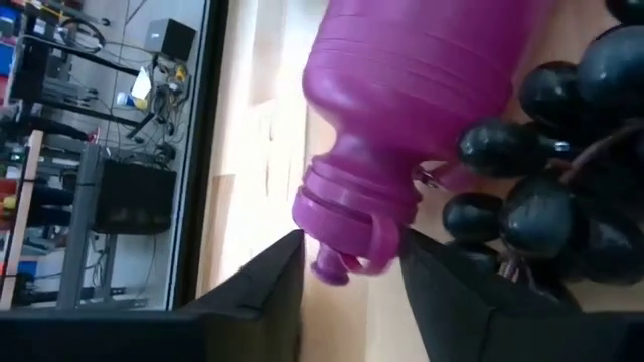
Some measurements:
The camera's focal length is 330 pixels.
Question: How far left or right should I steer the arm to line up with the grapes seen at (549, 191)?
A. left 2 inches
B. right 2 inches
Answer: B.

